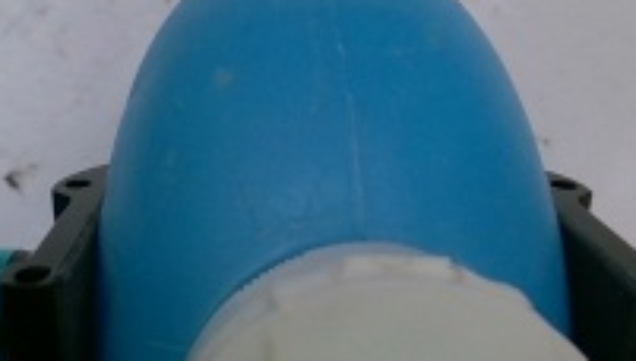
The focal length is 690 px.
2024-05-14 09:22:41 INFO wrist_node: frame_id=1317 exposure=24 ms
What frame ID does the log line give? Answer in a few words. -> Frame ID 1317
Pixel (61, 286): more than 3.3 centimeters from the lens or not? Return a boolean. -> True
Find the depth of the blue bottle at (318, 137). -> 8.2 centimeters.
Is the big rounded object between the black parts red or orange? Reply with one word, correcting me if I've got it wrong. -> Blue
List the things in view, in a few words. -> Bottle-like object, round cap, black gripper parts, pale surface
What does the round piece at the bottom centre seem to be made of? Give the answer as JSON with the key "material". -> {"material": "plastic"}
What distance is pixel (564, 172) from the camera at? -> 27.6 centimeters.
